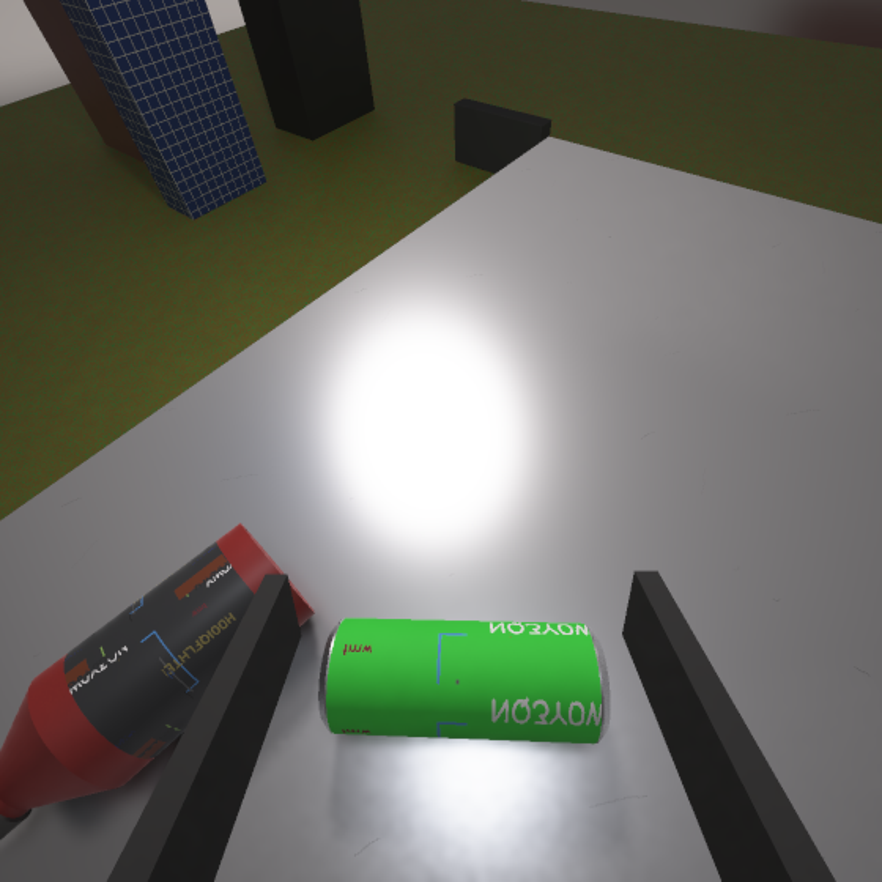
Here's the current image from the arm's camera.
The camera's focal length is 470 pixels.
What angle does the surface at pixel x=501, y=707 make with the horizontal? about 36°
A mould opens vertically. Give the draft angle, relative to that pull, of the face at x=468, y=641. about 63°
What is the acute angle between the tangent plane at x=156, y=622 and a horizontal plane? about 1°
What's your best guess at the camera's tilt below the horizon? about 54°
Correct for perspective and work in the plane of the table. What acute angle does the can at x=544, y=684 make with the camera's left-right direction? about 2°
